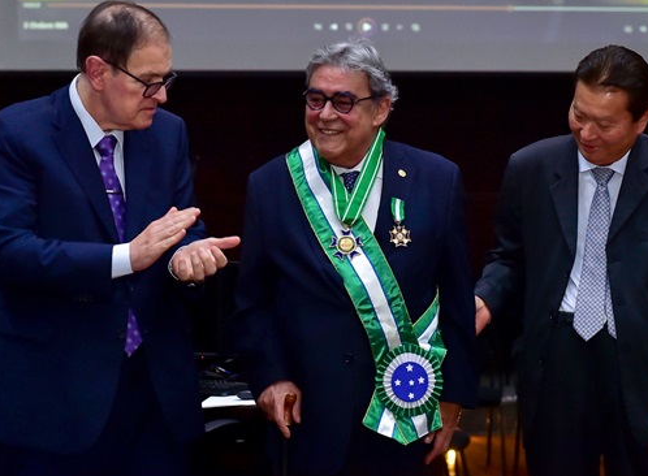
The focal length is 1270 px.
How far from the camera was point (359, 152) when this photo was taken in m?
2.90

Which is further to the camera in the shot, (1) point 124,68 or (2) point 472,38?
(2) point 472,38

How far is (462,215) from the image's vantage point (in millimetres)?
2967

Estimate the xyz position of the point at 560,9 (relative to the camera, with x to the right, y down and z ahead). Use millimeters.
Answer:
(1130, -1092, 6054)

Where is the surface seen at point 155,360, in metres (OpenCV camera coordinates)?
(-0.37, 0.27, 2.81)

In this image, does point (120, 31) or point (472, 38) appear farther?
point (472, 38)

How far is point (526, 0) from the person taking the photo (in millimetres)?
6036

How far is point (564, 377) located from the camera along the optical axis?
3.04m

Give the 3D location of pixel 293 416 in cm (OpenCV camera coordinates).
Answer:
(-7, 40, 287)

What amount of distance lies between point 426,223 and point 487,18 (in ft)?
11.0

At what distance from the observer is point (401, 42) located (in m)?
6.03

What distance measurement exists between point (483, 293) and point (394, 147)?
1.49 ft

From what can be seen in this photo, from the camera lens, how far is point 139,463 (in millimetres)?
2819

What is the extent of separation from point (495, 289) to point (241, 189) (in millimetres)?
3480

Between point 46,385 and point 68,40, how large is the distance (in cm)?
343

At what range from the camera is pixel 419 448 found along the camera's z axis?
9.56 ft

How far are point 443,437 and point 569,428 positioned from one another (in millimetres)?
325

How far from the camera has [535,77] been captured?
6.22 metres

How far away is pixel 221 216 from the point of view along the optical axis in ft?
21.4

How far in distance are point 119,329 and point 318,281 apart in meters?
0.45

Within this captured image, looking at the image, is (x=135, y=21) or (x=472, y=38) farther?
(x=472, y=38)
